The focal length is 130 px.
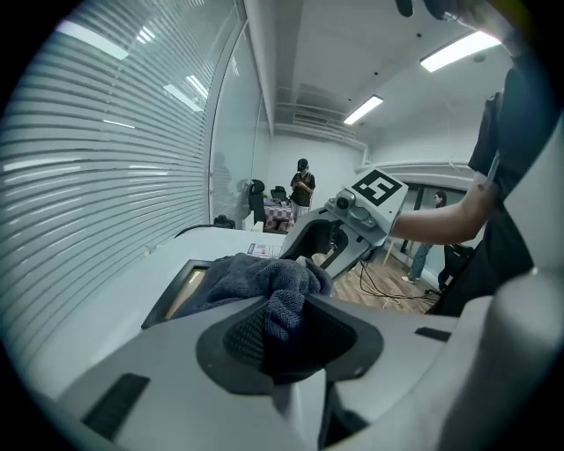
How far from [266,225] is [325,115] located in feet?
10.440

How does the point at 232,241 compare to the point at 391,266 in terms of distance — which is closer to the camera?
the point at 232,241

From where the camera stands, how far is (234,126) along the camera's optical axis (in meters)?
0.838

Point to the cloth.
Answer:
(256,277)

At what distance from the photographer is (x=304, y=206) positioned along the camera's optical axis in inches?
89.59

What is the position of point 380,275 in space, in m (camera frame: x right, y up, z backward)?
(1.499, -0.778, -1.758)

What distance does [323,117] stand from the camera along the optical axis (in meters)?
2.737

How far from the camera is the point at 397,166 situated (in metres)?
2.063

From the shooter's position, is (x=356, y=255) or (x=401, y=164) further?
(x=401, y=164)

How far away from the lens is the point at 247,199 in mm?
1656

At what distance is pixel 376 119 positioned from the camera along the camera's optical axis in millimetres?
2185

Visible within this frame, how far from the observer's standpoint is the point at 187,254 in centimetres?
19.8

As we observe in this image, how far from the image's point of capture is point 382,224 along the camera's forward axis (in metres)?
0.146

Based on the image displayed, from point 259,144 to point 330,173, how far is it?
2.345 metres

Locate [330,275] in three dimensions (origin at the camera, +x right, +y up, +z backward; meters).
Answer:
(0.052, -0.056, -0.141)

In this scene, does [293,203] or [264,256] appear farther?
[293,203]

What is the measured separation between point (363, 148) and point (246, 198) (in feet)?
11.785

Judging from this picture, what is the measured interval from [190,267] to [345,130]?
4.098 meters
